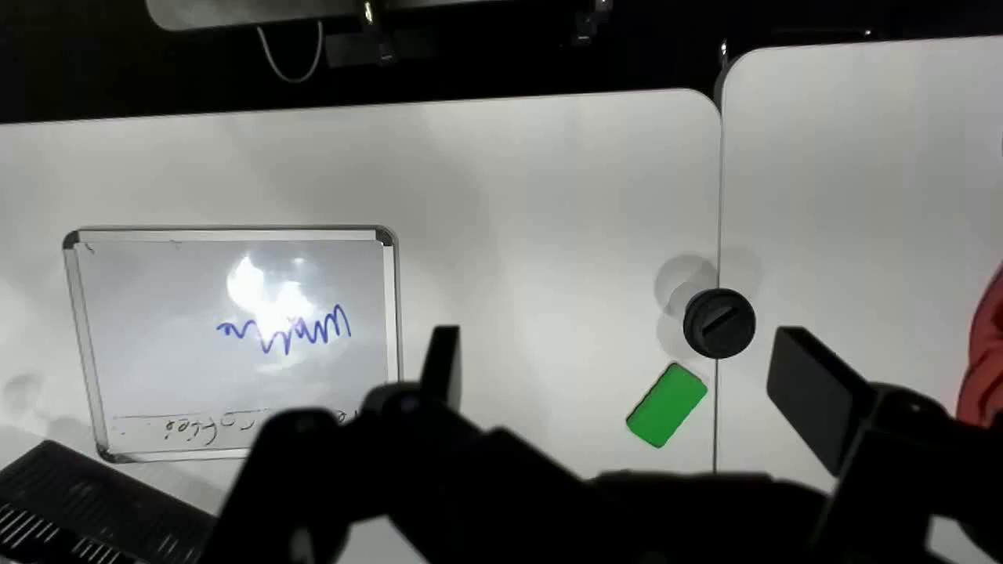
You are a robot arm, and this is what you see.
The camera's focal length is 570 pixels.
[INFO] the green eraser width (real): 6.0 centimetres.
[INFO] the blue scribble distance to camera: 68.3 centimetres.
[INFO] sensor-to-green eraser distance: 72.6 centimetres.
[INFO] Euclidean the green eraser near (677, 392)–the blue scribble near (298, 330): 47.2 centimetres.
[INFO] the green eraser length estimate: 10.5 centimetres.
